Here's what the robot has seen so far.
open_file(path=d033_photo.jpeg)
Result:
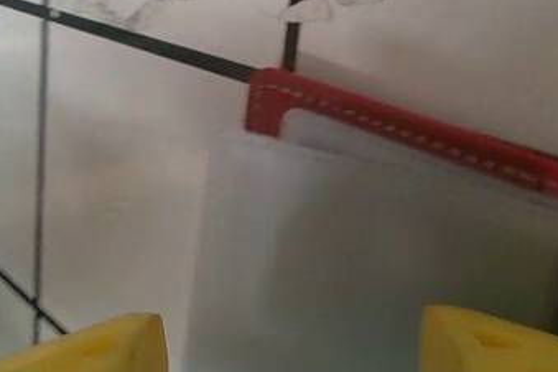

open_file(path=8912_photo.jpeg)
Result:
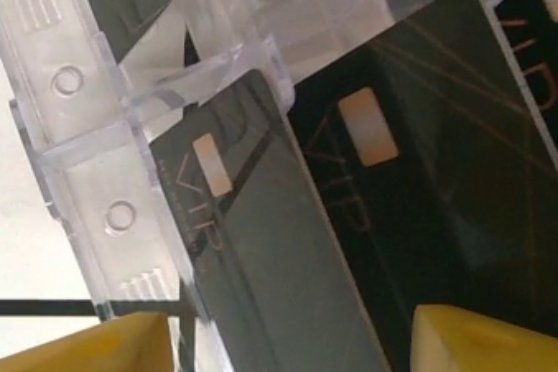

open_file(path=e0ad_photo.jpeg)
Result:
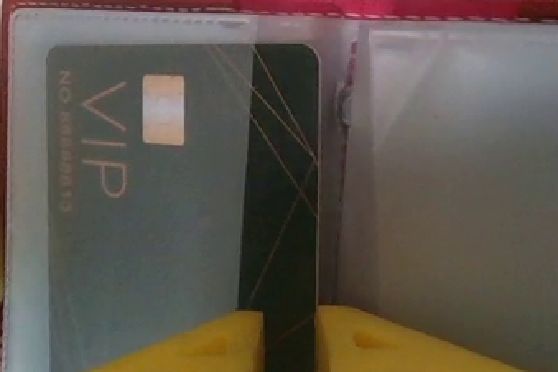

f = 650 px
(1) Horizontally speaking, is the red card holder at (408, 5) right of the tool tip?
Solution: Yes
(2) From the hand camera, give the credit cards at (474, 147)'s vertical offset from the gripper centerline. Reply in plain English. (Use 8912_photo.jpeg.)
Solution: Shift 2.9 centimeters up to line up.
